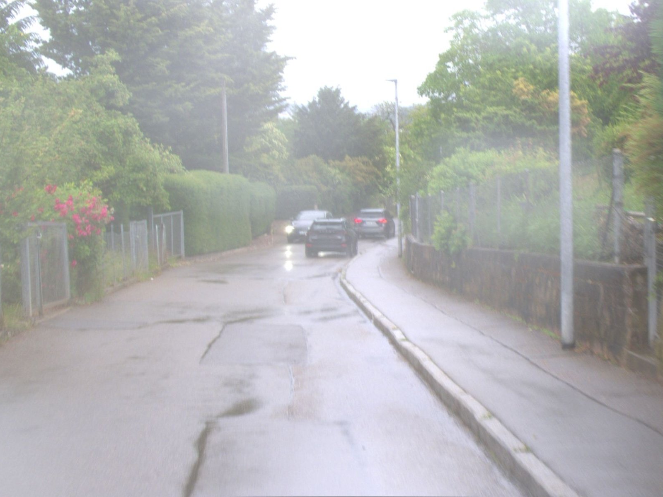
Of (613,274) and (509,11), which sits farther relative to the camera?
(509,11)

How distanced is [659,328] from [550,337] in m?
3.05

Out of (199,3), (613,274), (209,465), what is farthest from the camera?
(199,3)

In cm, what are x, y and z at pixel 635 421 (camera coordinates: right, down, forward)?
(208, 118, 971)

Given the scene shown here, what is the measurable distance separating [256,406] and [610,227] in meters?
5.23

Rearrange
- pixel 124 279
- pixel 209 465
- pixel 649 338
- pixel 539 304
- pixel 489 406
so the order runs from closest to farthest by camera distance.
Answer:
pixel 209 465 < pixel 489 406 < pixel 649 338 < pixel 539 304 < pixel 124 279

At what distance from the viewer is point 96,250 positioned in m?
24.2

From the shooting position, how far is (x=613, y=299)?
1396 centimetres

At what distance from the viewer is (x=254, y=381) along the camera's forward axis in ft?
44.3

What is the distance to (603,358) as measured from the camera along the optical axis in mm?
13638

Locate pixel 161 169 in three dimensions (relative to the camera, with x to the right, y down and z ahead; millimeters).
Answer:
(-4631, -2131, 38684)

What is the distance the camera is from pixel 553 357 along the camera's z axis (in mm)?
13958

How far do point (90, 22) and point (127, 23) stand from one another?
1.69 metres

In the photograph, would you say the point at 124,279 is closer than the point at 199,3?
Yes

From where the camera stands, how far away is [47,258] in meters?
20.5

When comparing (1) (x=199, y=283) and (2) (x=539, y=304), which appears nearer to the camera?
(2) (x=539, y=304)

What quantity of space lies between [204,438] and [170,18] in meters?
52.2

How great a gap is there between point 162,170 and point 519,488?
31.5 m

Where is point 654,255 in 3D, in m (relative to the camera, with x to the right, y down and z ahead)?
(3.07, 0.06, 13.47)

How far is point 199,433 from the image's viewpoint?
10.3 metres

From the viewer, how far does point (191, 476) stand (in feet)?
27.7

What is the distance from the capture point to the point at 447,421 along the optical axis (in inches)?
428

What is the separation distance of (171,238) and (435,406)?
28.0 metres
